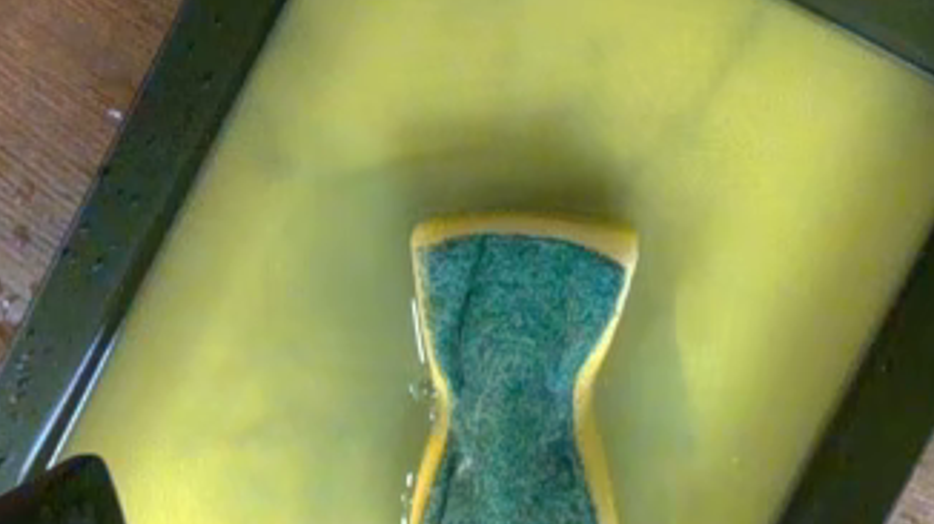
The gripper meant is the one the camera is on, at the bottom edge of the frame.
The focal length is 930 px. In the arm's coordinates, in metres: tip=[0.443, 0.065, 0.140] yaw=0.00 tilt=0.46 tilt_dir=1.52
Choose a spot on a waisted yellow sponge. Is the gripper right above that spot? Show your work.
Waisted yellow sponge: pixel (517, 416)
Spot straight below the gripper: (570, 325)
Offset right in the picture ~ -0.012 m
Offset up in the picture ~ -0.021 m
Picture right, in the arm's axes = (cos(yaw), sin(yaw)) = (cos(0.00), sin(0.00)) = (1.000, 0.000)
Picture up, in the arm's axes = (-sin(yaw), cos(yaw)) = (0.000, 1.000)
Move = offset right * picture right + offset up * picture up = -0.012 * (1.000, 0.000) + (-0.021) * (0.000, 1.000) = (-0.012, -0.021) m
Target = tip + move = (0.443, 0.065) + (-0.012, -0.021) = (0.431, 0.044) m
Length of the move = sqrt((-0.012)**2 + (-0.021)**2) = 0.024 m
Lined up (within 0.02 m)? 0.024 >= 0.02, so no
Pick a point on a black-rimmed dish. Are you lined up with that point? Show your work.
Black-rimmed dish: pixel (213, 87)
Spot straight below the gripper: (570, 325)
Offset right in the picture ~ -0.086 m
Offset up in the picture ~ 0.054 m
Picture right, in the arm's axes = (cos(yaw), sin(yaw)) = (cos(0.00), sin(0.00)) = (1.000, 0.000)
Picture up, in the arm's axes = (-sin(yaw), cos(yaw)) = (0.000, 1.000)
Move = offset right * picture right + offset up * picture up = -0.086 * (1.000, 0.000) + 0.054 * (0.000, 1.000) = (-0.086, 0.054) m
Target = tip + move = (0.443, 0.065) + (-0.086, 0.054) = (0.357, 0.119) m
Length of the move = sqrt((-0.086)**2 + 0.054**2) = 0.102 m
Lined up (within 0.02 m)? 0.102 >= 0.02, so no
